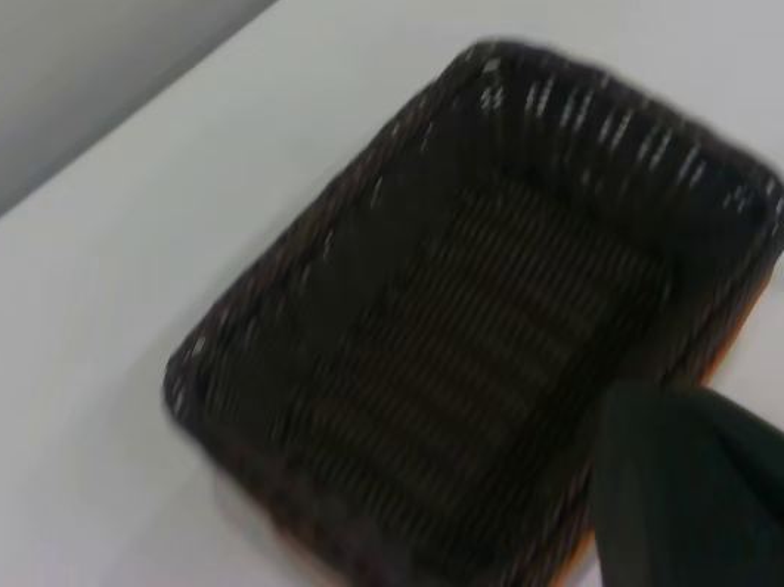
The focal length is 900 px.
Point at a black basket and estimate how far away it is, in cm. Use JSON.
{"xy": [474, 322], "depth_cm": 54.3}
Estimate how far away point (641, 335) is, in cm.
52.3
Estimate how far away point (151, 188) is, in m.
0.66
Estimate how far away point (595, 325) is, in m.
0.53
